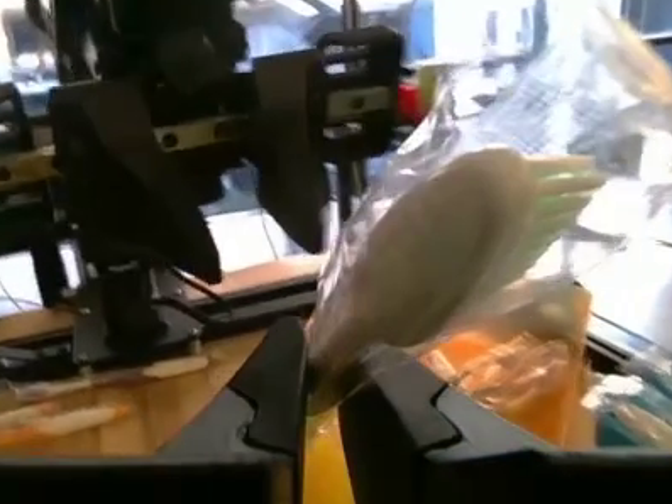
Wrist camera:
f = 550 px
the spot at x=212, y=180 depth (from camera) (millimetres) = 225
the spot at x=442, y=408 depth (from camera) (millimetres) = 70
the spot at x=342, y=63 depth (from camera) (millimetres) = 227
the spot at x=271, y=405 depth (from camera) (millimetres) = 68
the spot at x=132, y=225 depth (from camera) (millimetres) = 181
